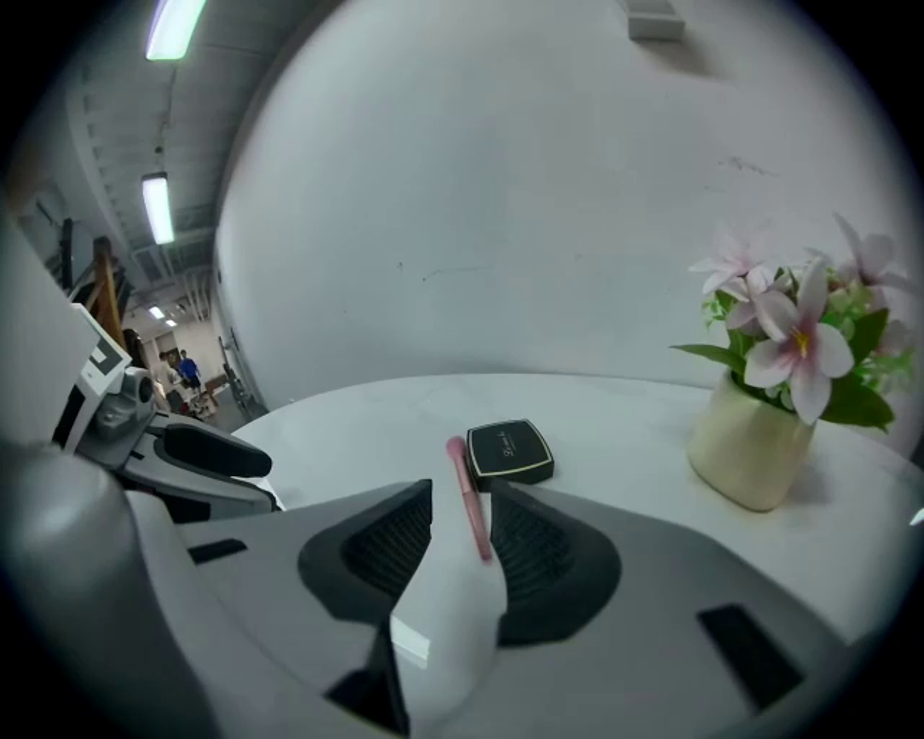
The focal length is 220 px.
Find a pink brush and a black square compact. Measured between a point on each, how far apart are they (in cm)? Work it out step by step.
Pink brush: at (468, 487), depth ≈ 15.7 cm
Black square compact: at (507, 451), depth ≈ 17.0 cm
Offset in the image plane ≈ 4.0 cm
Depth offset = 17.0 − 15.7 = 1.3 cm
Total distance = √(offset in the image plane² + depth offset²) = √(4.0² + 1.3²) = 4.2 cm
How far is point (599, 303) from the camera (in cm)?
26.0
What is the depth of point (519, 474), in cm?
14.9
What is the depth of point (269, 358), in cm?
115.8
